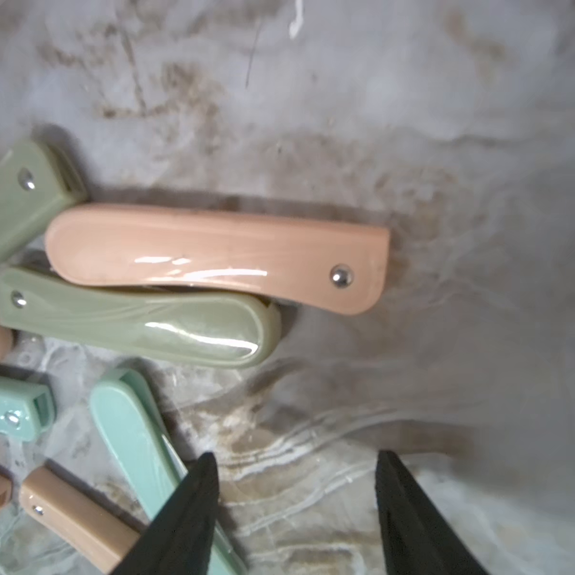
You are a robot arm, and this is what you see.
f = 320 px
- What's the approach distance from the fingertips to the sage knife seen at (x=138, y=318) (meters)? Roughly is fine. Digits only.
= 0.02
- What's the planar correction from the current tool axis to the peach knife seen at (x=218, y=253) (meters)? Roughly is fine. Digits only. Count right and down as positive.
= [-0.02, -0.06]
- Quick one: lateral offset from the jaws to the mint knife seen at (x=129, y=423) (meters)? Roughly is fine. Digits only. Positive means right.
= -0.06
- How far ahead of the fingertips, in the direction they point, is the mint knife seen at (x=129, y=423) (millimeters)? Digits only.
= 15
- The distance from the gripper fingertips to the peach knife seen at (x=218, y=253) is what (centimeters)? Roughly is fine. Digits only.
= 6
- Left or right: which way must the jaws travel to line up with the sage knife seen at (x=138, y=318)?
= left
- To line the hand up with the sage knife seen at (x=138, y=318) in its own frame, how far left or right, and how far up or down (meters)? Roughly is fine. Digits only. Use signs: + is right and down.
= [-0.05, -0.04]
